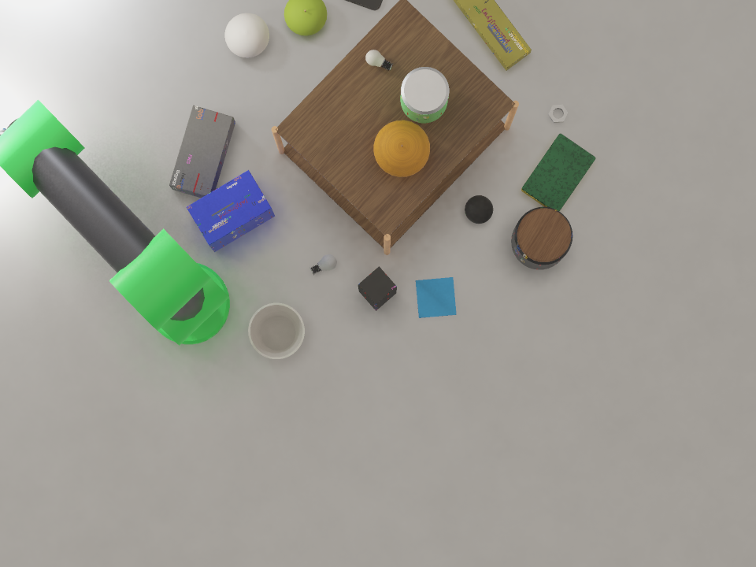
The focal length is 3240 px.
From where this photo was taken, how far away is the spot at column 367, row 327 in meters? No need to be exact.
It's roughly 4.9 m from the lens.
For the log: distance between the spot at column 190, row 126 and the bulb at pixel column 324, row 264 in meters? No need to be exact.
Around 0.3 m, point to point.
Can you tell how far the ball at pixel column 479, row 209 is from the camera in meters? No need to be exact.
Around 4.8 m.
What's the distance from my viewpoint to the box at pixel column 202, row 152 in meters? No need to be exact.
The camera is 4.8 m from the box at pixel column 202, row 152.
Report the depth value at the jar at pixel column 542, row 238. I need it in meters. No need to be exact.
Roughly 4.7 m from the viewpoint.
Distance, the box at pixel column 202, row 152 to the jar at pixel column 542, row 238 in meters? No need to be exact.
Close to 0.5 m.
